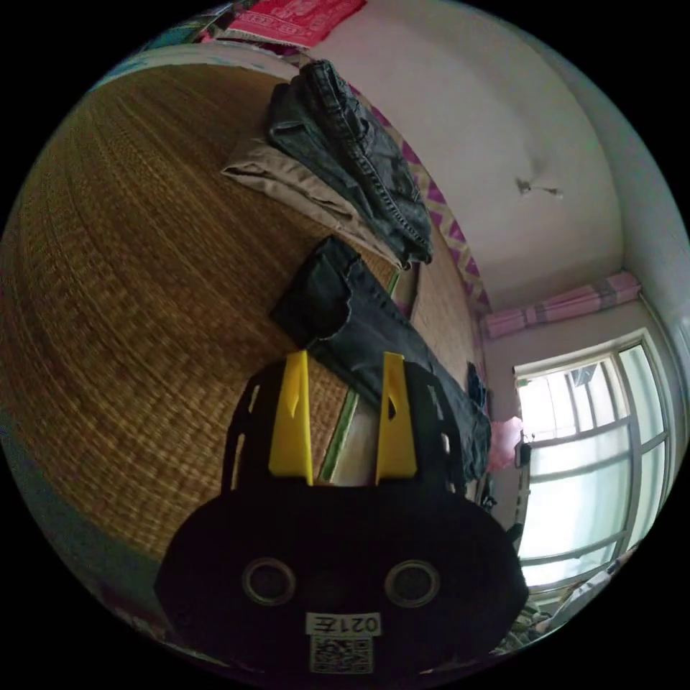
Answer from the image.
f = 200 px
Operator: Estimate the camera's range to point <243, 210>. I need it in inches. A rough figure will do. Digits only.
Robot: 8
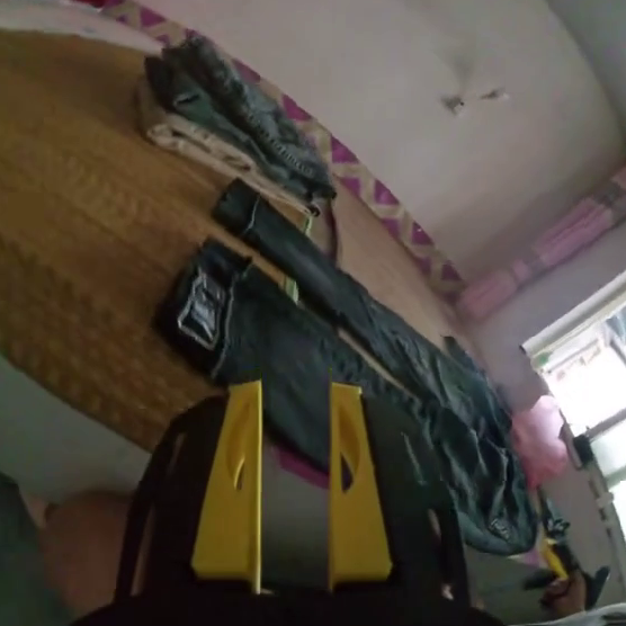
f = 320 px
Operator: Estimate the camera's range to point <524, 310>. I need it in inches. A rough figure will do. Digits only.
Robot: 97
